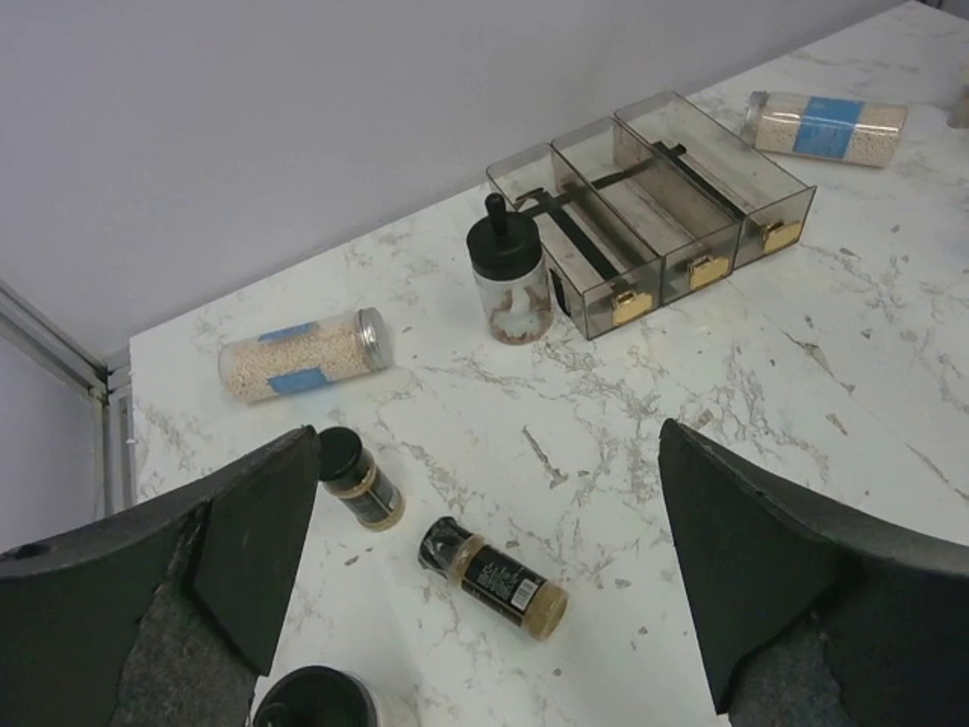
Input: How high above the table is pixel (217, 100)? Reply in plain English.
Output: Its height is 0.195 m.
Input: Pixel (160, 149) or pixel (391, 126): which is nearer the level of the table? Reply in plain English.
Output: It's pixel (391, 126).
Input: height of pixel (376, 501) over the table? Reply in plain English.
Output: Its height is 0.043 m.
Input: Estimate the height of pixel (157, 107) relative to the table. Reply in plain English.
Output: It's 0.208 m up.
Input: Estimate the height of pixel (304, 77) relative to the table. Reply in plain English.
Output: It's 0.185 m up.
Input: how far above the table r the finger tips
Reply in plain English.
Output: The tips are 0.311 m up.
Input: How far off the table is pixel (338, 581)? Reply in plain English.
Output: Its height is 0.000 m.
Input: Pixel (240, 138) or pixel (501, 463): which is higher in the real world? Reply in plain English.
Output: It's pixel (240, 138).
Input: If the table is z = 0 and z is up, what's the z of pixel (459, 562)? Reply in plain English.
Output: It's 0.037 m up.
